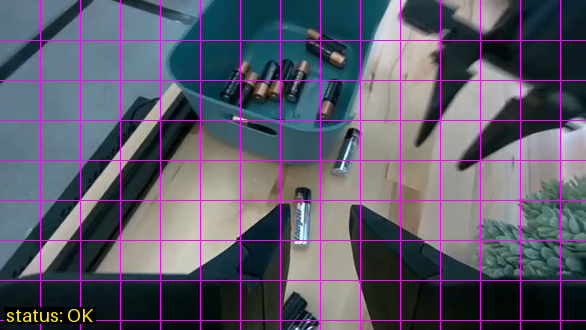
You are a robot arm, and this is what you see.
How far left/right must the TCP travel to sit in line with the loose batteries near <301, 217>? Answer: Probably 0.2 inches to the left.
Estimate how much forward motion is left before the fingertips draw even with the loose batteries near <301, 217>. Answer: Approx. 4.5 inches.
